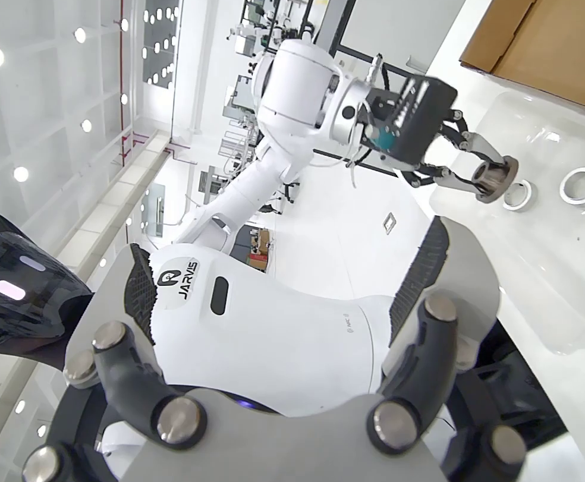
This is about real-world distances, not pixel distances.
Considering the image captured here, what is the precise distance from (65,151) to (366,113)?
5.44m

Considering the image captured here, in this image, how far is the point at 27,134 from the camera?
3489mm

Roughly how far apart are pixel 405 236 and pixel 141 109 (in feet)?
19.19

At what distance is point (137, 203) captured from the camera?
5.37m

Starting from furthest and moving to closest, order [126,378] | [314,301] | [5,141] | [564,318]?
[5,141] → [314,301] → [564,318] → [126,378]

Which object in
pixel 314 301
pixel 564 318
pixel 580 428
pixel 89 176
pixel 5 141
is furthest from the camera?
pixel 89 176

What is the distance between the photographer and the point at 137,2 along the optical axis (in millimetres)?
4411

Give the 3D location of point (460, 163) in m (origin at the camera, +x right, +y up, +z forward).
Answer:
(0.337, 0.158, 0.568)

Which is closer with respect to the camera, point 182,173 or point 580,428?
point 580,428

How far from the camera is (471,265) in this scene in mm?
80

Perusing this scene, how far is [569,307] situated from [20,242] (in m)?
0.76

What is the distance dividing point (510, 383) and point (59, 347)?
0.79 meters

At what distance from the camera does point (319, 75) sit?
0.32 meters

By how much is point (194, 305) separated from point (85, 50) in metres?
5.57

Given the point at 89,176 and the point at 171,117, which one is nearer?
the point at 89,176

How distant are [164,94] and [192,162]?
1374 millimetres

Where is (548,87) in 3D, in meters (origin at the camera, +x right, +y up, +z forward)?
(0.394, 0.237, 0.405)

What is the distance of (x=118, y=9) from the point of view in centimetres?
436.2

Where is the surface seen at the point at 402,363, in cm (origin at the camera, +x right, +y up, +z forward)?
(2.6, -2.9, 6.9)

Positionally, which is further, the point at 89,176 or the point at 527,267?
the point at 89,176

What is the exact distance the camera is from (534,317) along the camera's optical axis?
1.241ft

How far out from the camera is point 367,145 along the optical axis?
12.95 inches

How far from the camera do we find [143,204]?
5.70 m
